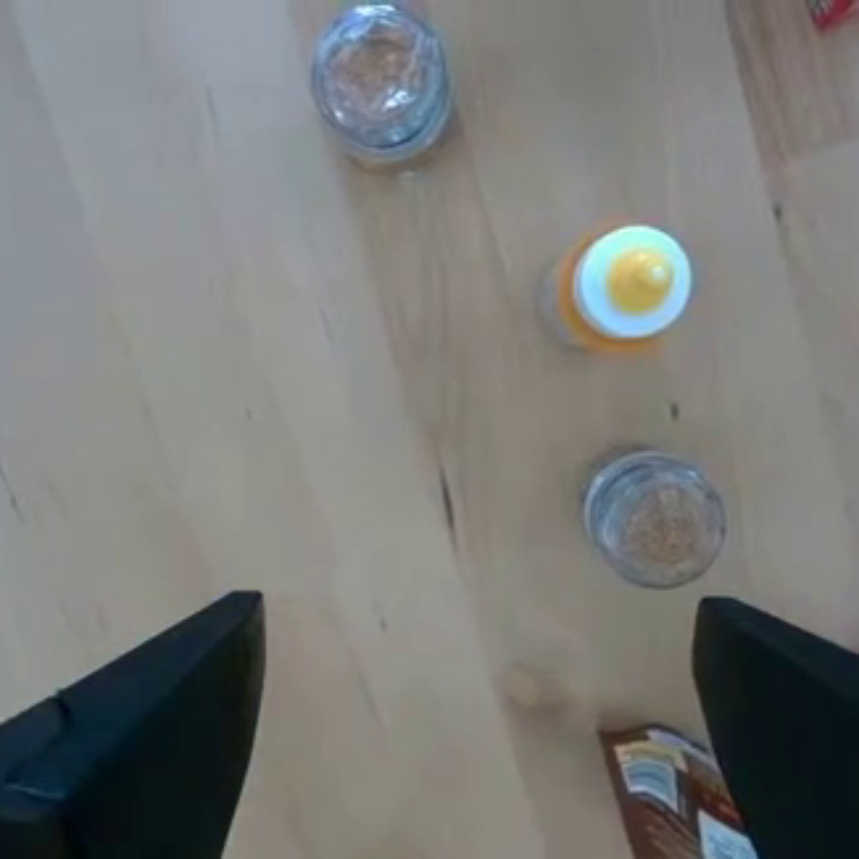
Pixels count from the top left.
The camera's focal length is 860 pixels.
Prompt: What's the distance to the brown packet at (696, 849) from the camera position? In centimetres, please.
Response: 26.3

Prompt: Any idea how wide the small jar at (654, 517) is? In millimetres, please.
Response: 40

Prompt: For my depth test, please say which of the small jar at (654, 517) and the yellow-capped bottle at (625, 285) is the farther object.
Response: small jar

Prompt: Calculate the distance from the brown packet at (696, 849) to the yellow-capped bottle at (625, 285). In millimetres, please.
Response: 176

